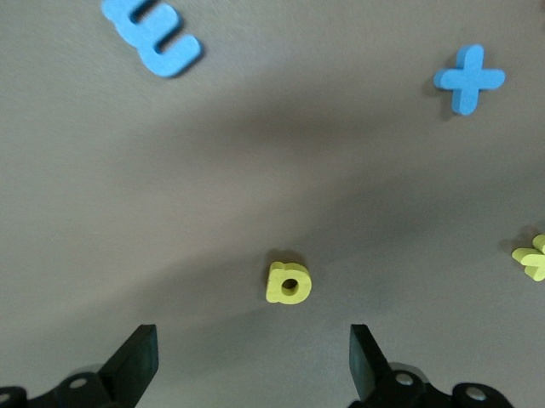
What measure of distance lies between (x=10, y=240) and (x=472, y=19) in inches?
9.76

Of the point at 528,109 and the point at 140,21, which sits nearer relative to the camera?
the point at 140,21

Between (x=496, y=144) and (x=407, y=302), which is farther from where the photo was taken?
(x=407, y=302)

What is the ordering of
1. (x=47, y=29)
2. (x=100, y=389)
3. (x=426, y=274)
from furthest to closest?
1. (x=426, y=274)
2. (x=47, y=29)
3. (x=100, y=389)

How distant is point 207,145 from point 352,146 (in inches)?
2.80

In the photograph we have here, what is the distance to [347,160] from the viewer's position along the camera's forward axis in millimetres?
165

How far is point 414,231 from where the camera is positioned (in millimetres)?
184

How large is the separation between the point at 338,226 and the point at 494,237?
93 millimetres

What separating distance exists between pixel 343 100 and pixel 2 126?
0.157 meters

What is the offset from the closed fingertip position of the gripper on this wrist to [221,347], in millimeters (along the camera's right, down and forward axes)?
(-23, 25, 42)

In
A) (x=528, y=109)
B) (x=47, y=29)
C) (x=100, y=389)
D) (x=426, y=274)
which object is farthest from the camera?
(x=426, y=274)

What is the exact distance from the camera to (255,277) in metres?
0.188

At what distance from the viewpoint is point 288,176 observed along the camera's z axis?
16.7 cm

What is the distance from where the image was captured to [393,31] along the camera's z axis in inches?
5.70

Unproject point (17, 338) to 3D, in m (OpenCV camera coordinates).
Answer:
(-0.152, 0.078, 0.194)

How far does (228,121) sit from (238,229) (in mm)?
57

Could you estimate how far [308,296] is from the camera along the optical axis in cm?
19.6

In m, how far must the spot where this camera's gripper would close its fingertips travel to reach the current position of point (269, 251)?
0.043

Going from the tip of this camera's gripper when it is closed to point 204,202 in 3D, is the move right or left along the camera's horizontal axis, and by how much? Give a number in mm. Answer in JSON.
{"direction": "left", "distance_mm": 26}

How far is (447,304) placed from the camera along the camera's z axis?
8.06 inches

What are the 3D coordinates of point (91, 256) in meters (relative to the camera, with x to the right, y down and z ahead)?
(-0.099, 0.026, 0.177)

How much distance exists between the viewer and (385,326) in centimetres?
20.8

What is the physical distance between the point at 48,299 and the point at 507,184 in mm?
262

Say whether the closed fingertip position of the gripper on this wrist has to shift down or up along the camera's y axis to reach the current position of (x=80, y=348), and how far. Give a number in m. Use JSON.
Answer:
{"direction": "down", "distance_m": 0.024}

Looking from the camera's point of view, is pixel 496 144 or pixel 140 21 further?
pixel 496 144

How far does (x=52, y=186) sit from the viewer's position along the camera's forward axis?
0.161 metres

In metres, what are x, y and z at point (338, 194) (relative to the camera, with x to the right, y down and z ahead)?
(0.033, -0.007, 0.172)
